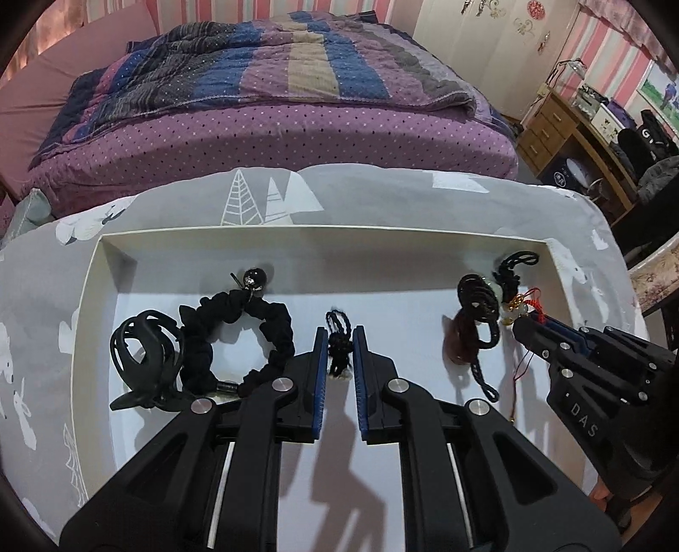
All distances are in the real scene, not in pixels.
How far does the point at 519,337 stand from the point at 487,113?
1061 mm

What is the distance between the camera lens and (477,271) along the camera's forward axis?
167mm

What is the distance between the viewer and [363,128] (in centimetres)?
70.6

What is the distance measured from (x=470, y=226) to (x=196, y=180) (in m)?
0.226

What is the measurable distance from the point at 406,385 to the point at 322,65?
1.044 metres

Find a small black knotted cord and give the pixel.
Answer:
[338,353]

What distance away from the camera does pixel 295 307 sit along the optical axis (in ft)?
0.485

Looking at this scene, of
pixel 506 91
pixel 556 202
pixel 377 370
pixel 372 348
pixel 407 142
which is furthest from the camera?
pixel 506 91

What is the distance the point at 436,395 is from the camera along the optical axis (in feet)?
0.447

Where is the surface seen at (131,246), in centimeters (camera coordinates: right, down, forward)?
(-12.6, -1.5, 12.3)

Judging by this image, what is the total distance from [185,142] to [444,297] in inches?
31.51

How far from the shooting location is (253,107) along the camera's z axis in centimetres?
65.4

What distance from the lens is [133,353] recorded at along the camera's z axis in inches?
4.58

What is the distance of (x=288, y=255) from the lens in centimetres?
14.2

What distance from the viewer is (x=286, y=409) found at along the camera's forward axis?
0.226 feet

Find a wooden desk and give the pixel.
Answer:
[565,132]

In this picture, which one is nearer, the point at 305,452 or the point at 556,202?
the point at 305,452

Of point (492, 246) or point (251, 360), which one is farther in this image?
point (492, 246)

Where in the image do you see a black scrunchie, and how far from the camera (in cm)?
(238,340), 13.3 cm

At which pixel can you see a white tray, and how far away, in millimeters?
[323,232], 135 millimeters

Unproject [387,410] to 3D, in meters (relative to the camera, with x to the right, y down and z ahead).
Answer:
(0.014, 0.041, 0.068)
